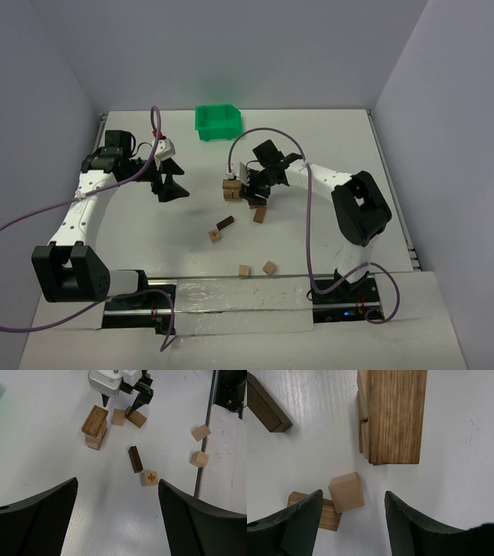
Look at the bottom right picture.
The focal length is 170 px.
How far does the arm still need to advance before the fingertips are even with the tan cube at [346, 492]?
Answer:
0.4 inches
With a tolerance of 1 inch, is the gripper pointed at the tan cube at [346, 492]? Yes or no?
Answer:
yes
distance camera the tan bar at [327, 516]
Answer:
7.4 inches
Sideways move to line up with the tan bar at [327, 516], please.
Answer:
1.1 inches left
